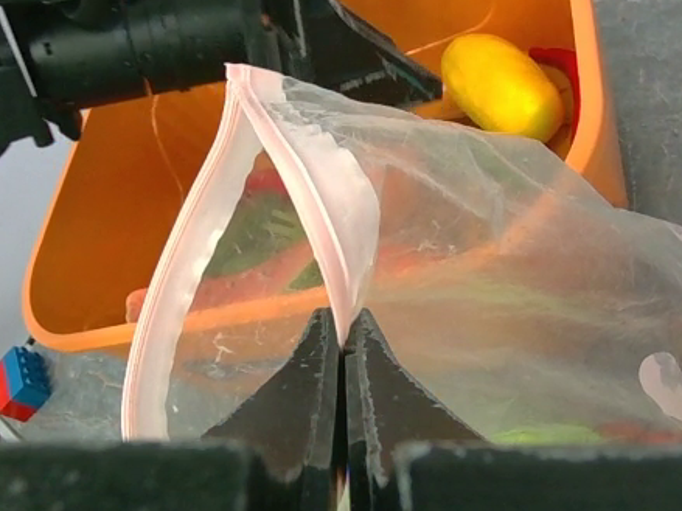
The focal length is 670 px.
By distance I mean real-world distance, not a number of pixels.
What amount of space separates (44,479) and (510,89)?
1.378 ft

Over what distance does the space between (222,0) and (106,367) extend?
0.421 m

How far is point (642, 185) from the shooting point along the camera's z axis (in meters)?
0.426

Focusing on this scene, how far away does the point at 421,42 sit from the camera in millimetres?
502

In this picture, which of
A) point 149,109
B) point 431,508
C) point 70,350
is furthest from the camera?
point 149,109

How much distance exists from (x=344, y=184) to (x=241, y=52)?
0.748ft

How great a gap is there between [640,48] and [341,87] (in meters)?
0.258

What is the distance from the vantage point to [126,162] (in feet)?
1.754

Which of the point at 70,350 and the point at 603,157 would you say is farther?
the point at 70,350

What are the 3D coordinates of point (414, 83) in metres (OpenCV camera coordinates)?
(0.039, -0.093, 0.362)

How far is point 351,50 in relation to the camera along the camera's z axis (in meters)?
0.339

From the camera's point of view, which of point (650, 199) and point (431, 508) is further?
point (650, 199)

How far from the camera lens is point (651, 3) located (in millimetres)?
490

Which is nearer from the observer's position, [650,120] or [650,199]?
[650,199]

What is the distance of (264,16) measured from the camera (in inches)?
12.70

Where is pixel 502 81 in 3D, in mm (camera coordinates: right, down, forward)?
(103, -111, 424)

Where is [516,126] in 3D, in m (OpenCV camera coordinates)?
(0.109, -0.080, 0.414)

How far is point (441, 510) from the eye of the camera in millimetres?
32

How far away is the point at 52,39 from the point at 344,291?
269 mm

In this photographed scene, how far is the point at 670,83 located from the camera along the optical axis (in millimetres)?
450

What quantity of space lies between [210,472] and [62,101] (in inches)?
13.60

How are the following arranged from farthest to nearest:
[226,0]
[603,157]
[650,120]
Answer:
[650,120]
[226,0]
[603,157]

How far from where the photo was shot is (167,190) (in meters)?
0.568
